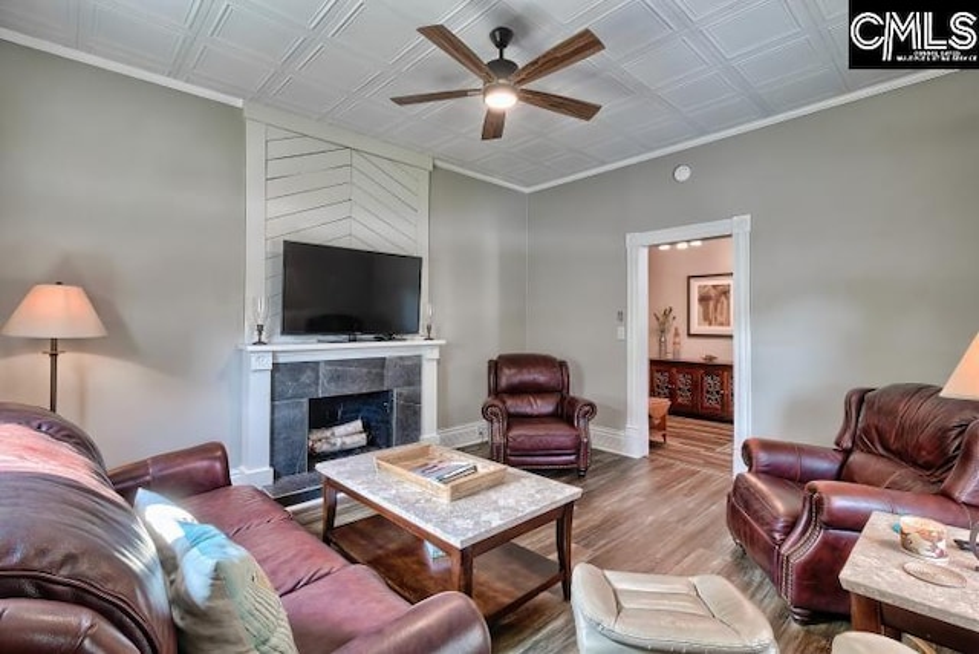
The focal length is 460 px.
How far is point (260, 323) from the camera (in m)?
3.54
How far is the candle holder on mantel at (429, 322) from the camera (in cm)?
452.3
